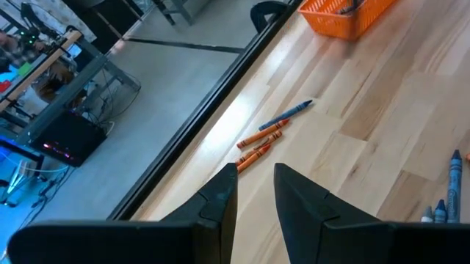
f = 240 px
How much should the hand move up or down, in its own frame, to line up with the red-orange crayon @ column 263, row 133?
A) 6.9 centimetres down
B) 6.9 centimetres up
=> A) 6.9 centimetres down
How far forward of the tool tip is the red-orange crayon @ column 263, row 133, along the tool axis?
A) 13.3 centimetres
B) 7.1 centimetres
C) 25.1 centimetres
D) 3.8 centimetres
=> C) 25.1 centimetres
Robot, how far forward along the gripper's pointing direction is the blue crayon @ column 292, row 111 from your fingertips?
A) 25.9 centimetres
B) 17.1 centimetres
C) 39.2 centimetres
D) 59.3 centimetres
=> A) 25.9 centimetres
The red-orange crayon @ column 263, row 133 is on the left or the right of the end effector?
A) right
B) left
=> A) right
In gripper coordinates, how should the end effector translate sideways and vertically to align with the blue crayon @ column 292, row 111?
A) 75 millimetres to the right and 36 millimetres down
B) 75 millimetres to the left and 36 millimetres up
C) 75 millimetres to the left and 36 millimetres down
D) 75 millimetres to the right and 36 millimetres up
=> A) 75 millimetres to the right and 36 millimetres down
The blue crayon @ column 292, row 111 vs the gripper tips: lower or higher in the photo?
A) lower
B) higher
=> B) higher
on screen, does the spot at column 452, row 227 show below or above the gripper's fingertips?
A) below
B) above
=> A) below
